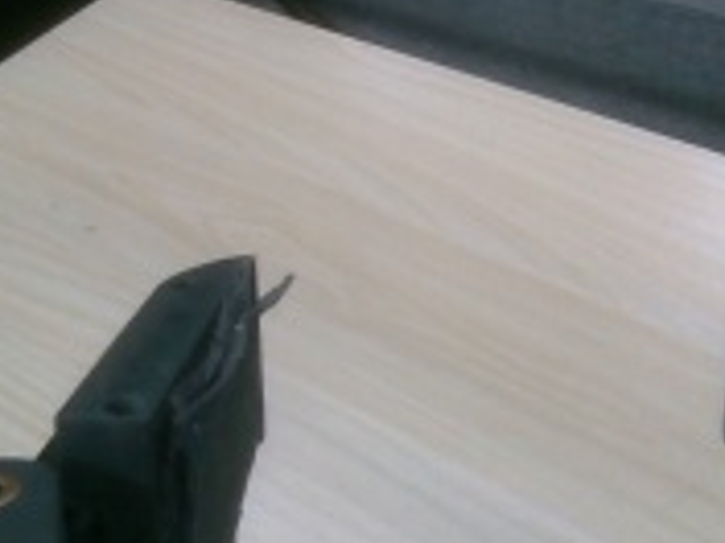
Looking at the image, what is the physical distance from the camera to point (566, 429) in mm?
359

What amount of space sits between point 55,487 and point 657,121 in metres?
1.468

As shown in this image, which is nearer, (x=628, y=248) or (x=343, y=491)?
(x=343, y=491)

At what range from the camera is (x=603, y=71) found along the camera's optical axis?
1528 millimetres

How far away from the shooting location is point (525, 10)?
65.62 inches

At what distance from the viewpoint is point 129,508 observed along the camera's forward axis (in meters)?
0.070

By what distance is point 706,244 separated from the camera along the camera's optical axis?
410 millimetres

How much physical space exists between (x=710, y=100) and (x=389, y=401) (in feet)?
3.928

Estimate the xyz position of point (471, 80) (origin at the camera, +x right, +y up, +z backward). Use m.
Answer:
(0.065, 0.112, -0.520)

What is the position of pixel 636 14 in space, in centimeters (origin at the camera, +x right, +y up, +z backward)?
(49.4, 46.3, -157.4)

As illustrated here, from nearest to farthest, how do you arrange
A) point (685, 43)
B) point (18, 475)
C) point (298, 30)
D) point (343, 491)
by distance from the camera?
point (18, 475) < point (343, 491) < point (298, 30) < point (685, 43)

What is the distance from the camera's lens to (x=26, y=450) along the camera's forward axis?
0.398 meters

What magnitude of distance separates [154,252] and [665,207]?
25.8 centimetres

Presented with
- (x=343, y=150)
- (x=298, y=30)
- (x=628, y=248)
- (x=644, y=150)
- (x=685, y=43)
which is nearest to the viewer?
(x=628, y=248)

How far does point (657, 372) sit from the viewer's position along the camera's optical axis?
14.54 inches

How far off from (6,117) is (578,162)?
1.162ft

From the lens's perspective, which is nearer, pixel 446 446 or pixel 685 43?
pixel 446 446

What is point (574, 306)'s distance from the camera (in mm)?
399

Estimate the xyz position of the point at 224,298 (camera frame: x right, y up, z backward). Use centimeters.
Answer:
(-1.3, -0.3, -9.0)

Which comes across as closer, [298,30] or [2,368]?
[2,368]

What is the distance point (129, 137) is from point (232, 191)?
0.291 feet

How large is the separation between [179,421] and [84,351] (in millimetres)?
377

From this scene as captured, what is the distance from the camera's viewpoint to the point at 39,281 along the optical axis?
467 mm
